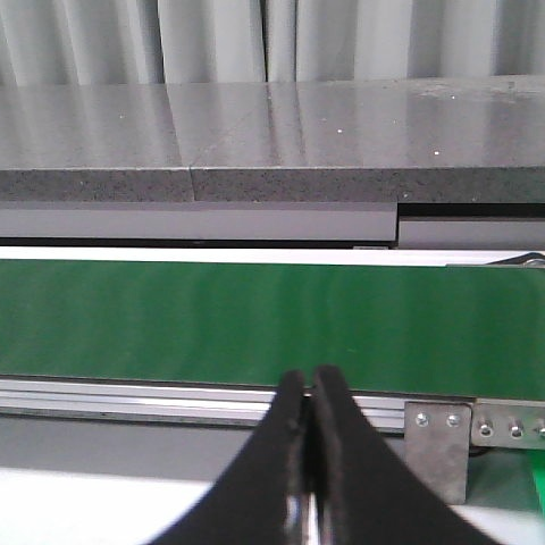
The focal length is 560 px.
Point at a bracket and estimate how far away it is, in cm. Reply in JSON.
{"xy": [436, 426], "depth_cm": 29.3}
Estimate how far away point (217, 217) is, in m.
0.630
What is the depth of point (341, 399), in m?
0.098
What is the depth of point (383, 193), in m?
0.585
